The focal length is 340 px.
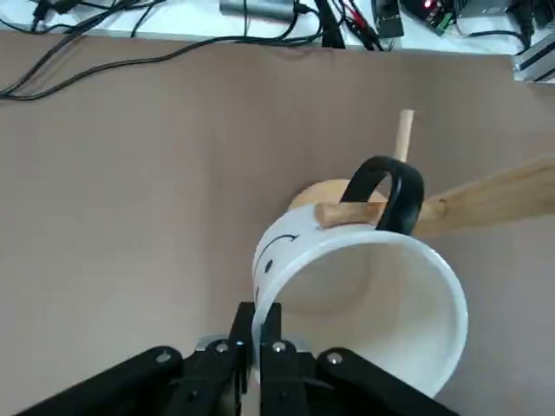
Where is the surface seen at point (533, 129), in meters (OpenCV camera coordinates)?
(0.352, -0.115, 0.461)

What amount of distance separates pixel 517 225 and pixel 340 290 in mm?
350

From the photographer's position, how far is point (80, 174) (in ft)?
1.235

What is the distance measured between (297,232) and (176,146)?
0.929 feet

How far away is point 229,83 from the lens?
0.417 metres

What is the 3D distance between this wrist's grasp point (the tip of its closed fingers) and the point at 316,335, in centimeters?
6.3

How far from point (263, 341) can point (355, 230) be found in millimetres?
57

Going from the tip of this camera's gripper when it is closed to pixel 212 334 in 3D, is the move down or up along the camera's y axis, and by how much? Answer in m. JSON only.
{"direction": "down", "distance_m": 0.082}

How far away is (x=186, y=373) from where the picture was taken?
0.100m

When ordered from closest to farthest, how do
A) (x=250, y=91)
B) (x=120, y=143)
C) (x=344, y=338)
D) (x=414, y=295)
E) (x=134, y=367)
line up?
(x=134, y=367) < (x=414, y=295) < (x=344, y=338) < (x=120, y=143) < (x=250, y=91)

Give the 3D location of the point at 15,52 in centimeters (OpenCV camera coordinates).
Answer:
(-30.8, -18.7, 39.0)

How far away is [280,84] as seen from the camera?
1.395ft

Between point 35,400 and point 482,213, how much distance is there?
425 mm

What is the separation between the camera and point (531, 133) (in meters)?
0.459

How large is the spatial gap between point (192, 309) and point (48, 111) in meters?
0.282

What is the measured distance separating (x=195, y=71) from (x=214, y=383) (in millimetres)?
404

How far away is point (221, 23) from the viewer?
0.438m

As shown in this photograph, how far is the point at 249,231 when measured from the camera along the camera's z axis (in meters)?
0.390

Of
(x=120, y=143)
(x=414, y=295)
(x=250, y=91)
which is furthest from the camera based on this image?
(x=250, y=91)

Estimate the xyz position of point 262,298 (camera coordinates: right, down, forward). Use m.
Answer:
(-0.007, 0.034, 0.133)

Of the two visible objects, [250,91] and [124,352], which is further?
[250,91]

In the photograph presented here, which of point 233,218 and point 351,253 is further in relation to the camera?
point 233,218

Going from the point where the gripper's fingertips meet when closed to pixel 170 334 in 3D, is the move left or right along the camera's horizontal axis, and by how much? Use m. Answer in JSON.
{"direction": "left", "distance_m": 0.109}

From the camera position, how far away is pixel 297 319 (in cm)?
21.2

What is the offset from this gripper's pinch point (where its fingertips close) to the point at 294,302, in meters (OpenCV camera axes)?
(0.018, 0.006, 0.057)

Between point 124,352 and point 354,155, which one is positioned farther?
point 354,155

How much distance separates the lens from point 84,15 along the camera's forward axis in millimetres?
419
